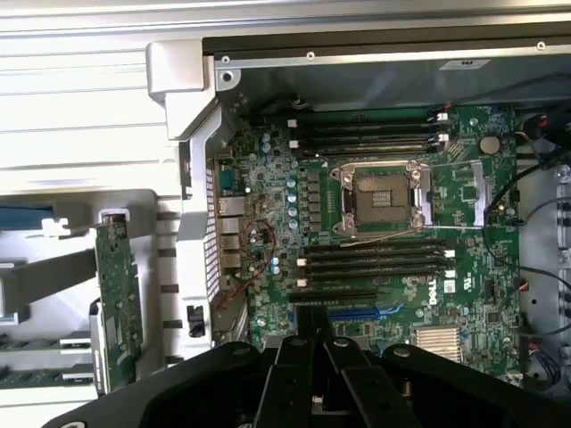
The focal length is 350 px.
Question: How far does the camera sit from the CPU socket located at 378,191? Answer in a sentence.
Answer: The CPU socket located at 378,191 sits about 35.9 centimeters away.

Question: Depth of the broader green expansion card located at 117,303 from the viewer? Tell me briefly.
Answer: Looks like 31.8 centimeters.

Question: Please report the distance between the lens and point 281,330. Tell me briefly.
Answer: Somewhere near 36.6 centimeters.

Question: What distance is there between the motherboard located at 268,178 and point 281,330? Tell me briefly.
Answer: Somewhere around 15.8 centimeters.

